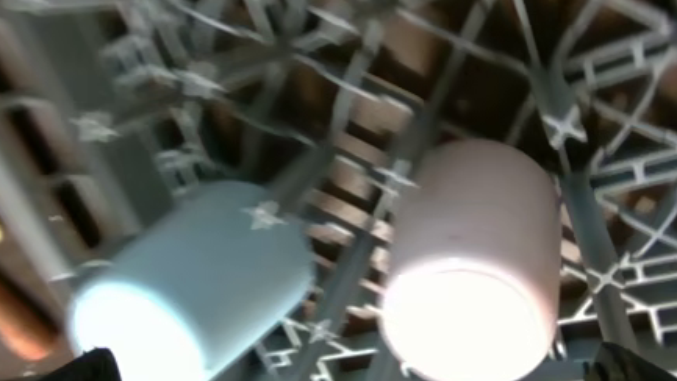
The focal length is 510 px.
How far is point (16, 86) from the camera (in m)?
0.229
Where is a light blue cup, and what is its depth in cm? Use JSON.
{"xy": [208, 278], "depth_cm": 19.0}
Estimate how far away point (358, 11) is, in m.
0.222
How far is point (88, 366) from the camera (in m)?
0.085
